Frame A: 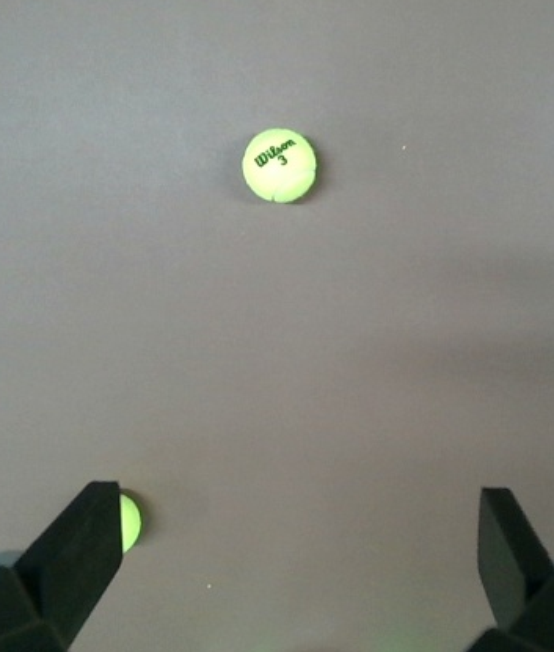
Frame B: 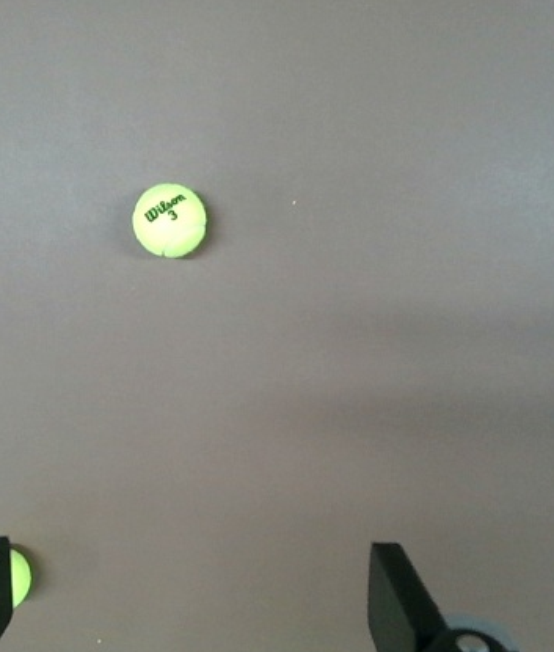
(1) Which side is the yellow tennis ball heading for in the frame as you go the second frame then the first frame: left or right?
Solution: right
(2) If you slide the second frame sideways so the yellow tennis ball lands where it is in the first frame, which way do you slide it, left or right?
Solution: right
